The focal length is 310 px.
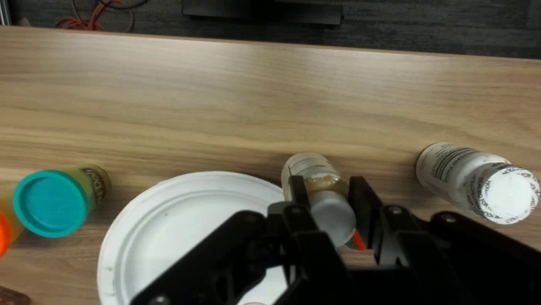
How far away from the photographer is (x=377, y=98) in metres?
0.270

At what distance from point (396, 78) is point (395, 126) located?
0.136ft

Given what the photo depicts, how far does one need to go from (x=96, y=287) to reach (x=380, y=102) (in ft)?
1.045

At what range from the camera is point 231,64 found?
0.262 meters

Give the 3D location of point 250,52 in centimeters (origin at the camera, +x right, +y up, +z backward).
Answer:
(-1.8, 8.5, -26.0)

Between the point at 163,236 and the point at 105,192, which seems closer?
the point at 105,192

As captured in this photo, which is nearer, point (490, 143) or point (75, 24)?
point (490, 143)

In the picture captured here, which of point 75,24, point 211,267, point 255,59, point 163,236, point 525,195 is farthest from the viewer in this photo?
point 75,24

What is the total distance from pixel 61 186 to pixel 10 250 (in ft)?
0.421

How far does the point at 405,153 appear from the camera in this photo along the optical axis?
0.281 m

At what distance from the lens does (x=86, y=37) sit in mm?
255

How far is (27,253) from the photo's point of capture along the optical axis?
29.1cm

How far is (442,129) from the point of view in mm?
277

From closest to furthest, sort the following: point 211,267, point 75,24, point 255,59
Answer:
point 211,267 → point 255,59 → point 75,24

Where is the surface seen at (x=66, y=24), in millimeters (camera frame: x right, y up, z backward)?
(-823, 520, -1245)

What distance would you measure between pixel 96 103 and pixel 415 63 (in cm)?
27.4

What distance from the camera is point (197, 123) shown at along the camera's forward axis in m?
0.271

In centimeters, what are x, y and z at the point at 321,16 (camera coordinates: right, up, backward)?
(19.4, 54.3, -122.1)

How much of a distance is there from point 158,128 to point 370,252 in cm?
22.9

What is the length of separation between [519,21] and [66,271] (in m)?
1.729

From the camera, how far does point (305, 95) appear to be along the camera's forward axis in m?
0.268

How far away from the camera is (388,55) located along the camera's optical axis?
0.263 m

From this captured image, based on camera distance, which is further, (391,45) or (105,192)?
(391,45)
